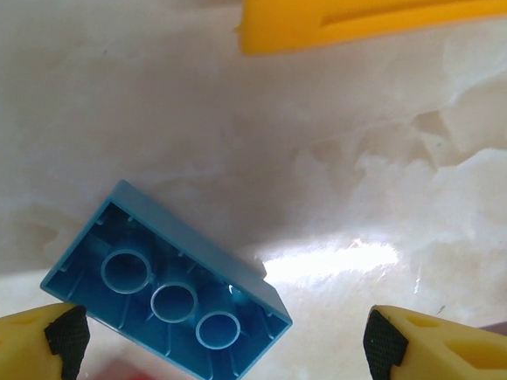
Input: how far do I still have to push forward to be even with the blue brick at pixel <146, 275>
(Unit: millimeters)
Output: 5
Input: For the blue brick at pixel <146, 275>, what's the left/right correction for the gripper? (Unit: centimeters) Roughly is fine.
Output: left: 2
